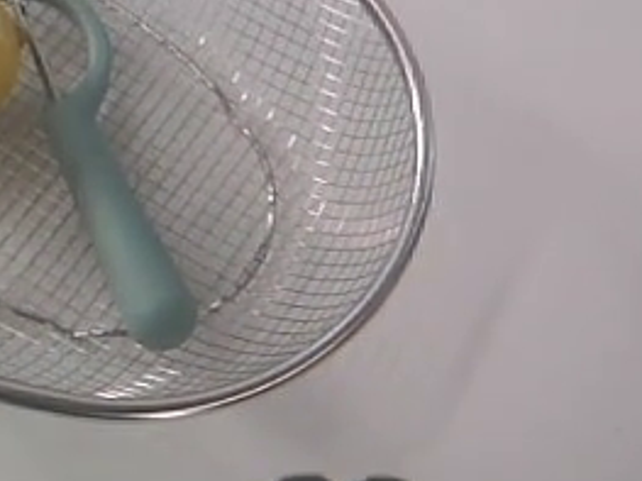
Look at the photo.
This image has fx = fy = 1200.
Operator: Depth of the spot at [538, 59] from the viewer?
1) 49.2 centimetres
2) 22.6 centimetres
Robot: 1)
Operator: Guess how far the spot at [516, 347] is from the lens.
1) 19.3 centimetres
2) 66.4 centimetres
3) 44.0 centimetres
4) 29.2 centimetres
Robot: 3)
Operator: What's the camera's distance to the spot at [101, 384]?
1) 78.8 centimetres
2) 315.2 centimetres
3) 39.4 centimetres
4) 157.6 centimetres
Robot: 3)
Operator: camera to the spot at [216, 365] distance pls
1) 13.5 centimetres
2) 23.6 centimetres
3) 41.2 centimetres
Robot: 3)
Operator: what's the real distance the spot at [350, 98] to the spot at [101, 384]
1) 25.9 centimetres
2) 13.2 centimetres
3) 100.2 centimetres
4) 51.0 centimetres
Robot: 2)
